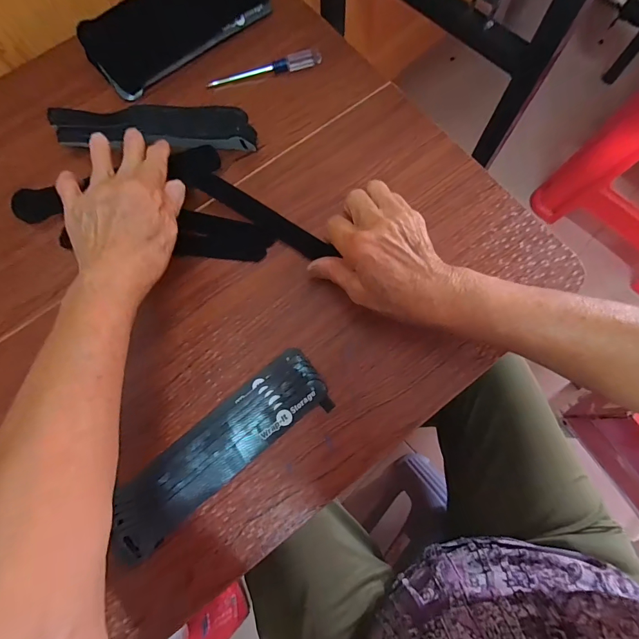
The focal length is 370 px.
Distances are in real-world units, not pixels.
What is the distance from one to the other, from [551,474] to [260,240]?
15.12 inches

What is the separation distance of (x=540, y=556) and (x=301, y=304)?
12.51 inches

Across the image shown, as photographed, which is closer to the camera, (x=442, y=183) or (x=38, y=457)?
(x=38, y=457)

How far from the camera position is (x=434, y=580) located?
0.335 m

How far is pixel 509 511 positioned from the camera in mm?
390

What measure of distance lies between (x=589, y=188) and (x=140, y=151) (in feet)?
2.990

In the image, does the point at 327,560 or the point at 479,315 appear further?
the point at 327,560

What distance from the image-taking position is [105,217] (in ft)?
0.870

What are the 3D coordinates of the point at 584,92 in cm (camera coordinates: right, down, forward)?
(80.7, -69.1, 112.9)

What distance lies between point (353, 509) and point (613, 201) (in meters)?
0.826

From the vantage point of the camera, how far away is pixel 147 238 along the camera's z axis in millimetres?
267

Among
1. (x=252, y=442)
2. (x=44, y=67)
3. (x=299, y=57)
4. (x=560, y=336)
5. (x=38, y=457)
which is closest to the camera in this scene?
(x=38, y=457)

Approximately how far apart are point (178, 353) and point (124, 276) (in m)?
0.097

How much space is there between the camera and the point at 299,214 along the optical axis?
0.368 meters

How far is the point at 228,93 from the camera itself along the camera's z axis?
15.50 inches

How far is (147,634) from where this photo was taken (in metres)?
0.271

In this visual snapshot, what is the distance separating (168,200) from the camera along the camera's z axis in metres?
0.304

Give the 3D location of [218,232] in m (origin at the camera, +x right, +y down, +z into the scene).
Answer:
(-0.096, -0.083, 0.354)

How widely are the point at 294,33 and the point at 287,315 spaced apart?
33.5 cm

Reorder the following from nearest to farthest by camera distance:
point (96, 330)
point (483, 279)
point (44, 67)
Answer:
point (96, 330) < point (483, 279) < point (44, 67)

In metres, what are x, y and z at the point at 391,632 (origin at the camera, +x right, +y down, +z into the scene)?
(0.062, 0.271, 0.321)

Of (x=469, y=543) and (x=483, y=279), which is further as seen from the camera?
(x=469, y=543)

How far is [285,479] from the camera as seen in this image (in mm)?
299
